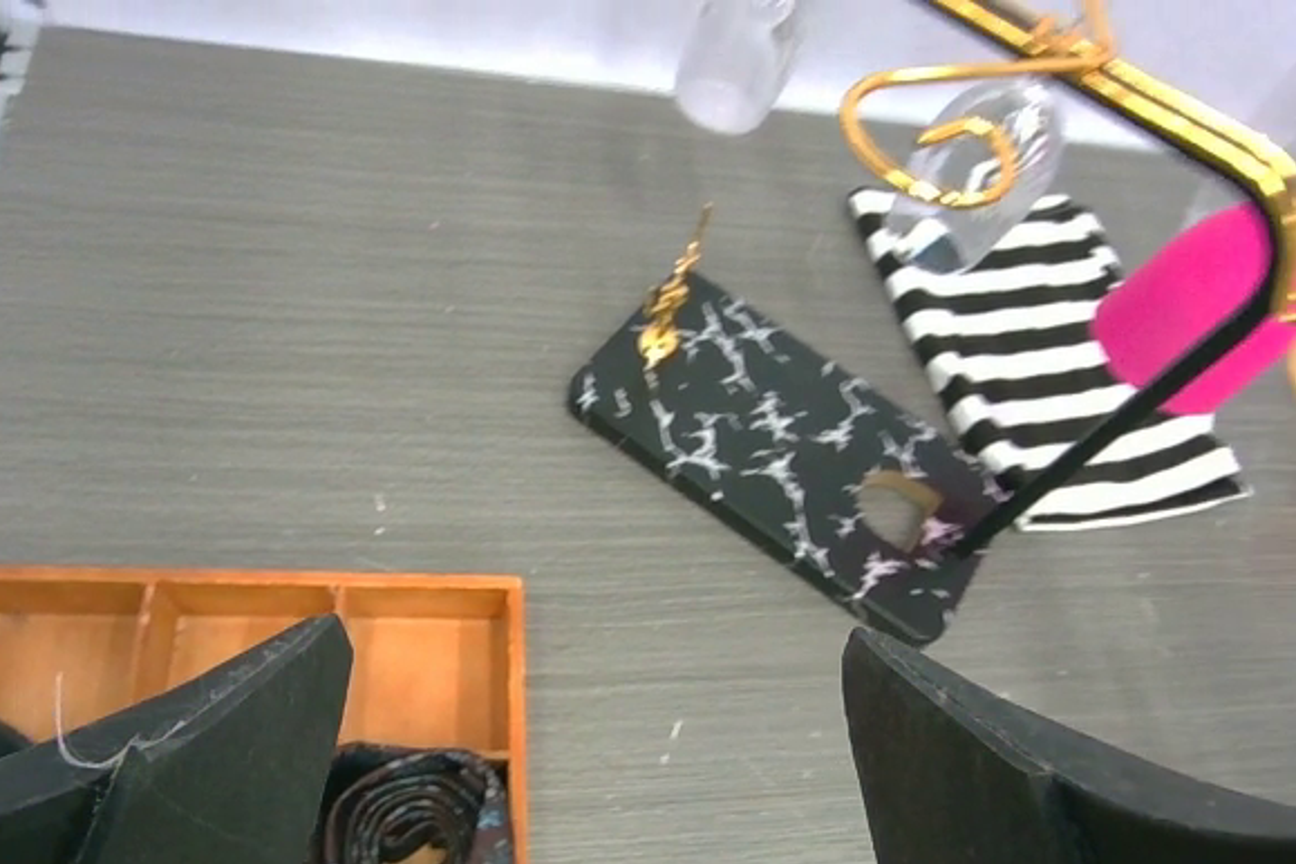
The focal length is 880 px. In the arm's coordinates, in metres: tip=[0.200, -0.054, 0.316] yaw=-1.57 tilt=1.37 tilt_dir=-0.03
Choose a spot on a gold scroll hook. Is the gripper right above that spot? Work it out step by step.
Gold scroll hook: pixel (1057, 50)
Going straight down, the gripper lands at: (499, 854)
Offset right in the picture ≈ 0.164 m
Offset up in the picture ≈ 0.238 m
Picture right, in the arm's axes = (cos(yaw), sin(yaw)) = (cos(-1.57), sin(-1.57)) = (0.001, -1.000)
Picture up, in the arm's axes = (-sin(yaw), cos(yaw)) = (1.000, 0.001)
Move = offset right × picture right + offset up × picture up = 0.164 × (0.001, -1.000) + 0.238 × (1.000, 0.001) = (0.238, -0.164) m
New position = tip + move = (0.200, -0.054) + (0.238, -0.164) = (0.438, -0.218) m
Distance to move = √(0.238² + (-0.164)²) = 0.289 m
Lined up (within 0.02 m)? 0.289 ≥ 0.02, so no
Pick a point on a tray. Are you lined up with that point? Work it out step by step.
Tray: pixel (27, 639)
Going straight down, the gripper lands at: (499, 854)
Offset right in the picture ≈ -0.230 m
Offset up in the picture ≈ 0.098 m
Picture right, in the arm's axes = (cos(yaw), sin(yaw)) = (cos(-1.57), sin(-1.57)) = (0.001, -1.000)
Picture up, in the arm's axes = (-sin(yaw), cos(yaw)) = (1.000, 0.001)
Move = offset right × picture right + offset up × picture up = -0.230 × (0.001, -1.000) + 0.098 × (1.000, 0.001) = (0.098, 0.230) m
New position = tip + move = (0.200, -0.054) + (0.098, 0.230) = (0.298, 0.176) m
Distance to move = √(0.098² + 0.230²) = 0.250 m
Lined up (within 0.02 m)? 0.250 ≥ 0.02, so no
